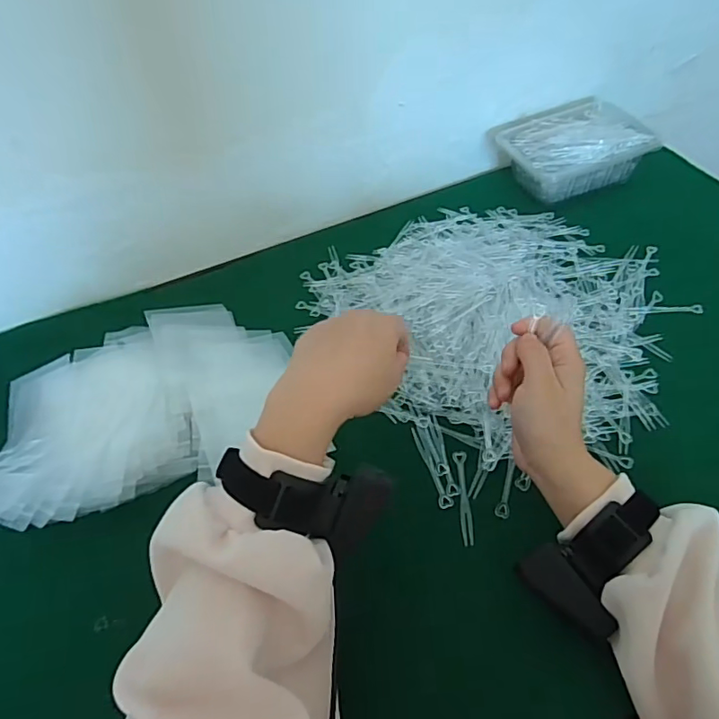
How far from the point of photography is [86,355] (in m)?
0.565

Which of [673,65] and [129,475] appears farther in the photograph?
[673,65]

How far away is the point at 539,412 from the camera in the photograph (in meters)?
0.357

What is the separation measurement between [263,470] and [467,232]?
1.402ft

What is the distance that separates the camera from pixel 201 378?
53.3cm

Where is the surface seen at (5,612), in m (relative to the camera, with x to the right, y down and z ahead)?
(-0.380, 0.280, 0.608)

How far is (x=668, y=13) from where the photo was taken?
67.9cm

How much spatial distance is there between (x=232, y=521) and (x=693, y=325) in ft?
1.569

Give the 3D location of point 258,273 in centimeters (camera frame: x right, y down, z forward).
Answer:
(-11.6, -10.0, 67.4)

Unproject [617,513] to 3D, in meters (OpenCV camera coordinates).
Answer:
(0.171, 0.103, 0.323)

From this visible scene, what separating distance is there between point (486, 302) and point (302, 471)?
0.992 ft

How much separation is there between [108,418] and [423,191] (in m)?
0.479

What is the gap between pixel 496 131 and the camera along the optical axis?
2.316 ft

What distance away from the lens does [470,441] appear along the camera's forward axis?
0.462m

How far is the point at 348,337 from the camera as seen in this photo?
351 millimetres

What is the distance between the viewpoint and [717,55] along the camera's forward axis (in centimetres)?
73.5

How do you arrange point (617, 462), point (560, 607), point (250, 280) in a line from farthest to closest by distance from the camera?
point (250, 280) > point (617, 462) > point (560, 607)

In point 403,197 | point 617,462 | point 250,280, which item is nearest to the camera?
point 617,462

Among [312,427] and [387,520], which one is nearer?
[312,427]

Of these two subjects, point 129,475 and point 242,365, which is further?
point 242,365

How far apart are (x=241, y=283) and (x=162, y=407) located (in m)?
0.211

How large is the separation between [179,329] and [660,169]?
25.70 inches

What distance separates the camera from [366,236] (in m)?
0.689
